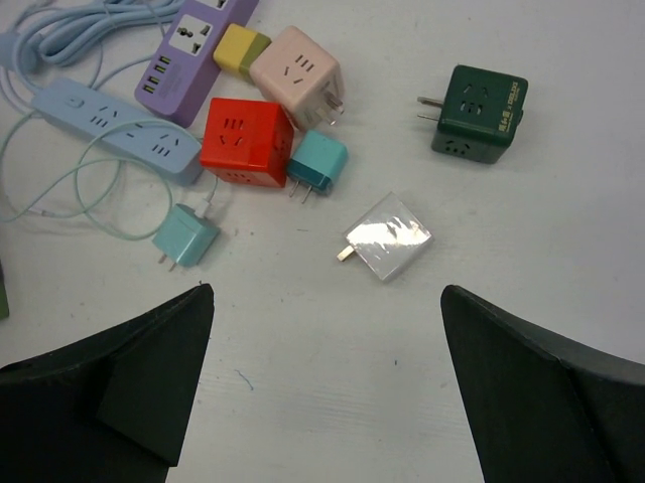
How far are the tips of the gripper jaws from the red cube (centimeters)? From the fingertips, the distance to the red cube comes to 20.9 cm.
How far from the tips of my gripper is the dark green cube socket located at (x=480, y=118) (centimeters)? From the end effector fingertips to the dark green cube socket located at (x=480, y=118) it is 21.7 cm.
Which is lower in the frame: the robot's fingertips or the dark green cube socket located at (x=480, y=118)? In the frame, the robot's fingertips appear lower than the dark green cube socket located at (x=480, y=118).
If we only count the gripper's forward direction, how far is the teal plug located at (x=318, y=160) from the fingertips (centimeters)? The along-axis distance from the fingertips to the teal plug located at (x=318, y=160) works out to 19.3 cm.
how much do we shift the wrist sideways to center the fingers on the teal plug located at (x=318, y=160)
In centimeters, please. The off-center distance of the teal plug located at (x=318, y=160) from the gripper centerline is 0.9 cm to the left.
